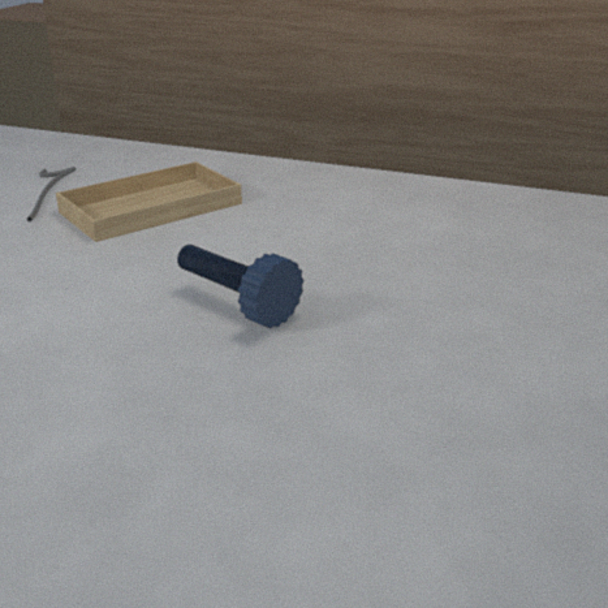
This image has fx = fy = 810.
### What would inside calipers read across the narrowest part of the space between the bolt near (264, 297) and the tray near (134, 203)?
Approximately 4.5in.

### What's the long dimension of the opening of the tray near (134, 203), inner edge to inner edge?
Approximately 5.5in.

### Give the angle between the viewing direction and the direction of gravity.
Approximately 62 deg.

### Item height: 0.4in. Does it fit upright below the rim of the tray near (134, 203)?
Yes.

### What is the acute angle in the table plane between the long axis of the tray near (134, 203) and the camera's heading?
Approximately 54 deg.

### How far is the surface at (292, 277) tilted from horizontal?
Approximately 90 deg.

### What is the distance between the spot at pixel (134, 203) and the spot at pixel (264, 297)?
Approximately 10.5in.

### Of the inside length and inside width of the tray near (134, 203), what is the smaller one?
Approximately 3.1in.

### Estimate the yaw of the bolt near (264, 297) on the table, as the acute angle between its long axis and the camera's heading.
Approximately 49 deg.

